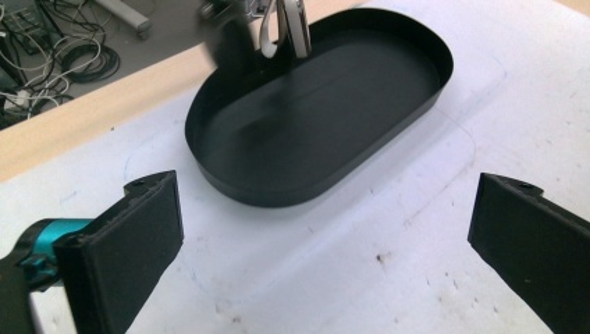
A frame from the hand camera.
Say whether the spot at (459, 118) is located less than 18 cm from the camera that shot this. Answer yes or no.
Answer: no
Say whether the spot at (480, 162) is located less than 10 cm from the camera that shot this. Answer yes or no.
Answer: no
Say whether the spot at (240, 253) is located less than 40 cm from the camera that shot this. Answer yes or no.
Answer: yes
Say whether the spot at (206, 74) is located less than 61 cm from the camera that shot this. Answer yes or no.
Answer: yes
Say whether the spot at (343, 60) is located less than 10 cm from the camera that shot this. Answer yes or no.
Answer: no
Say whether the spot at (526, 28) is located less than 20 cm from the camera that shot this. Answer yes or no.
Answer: no
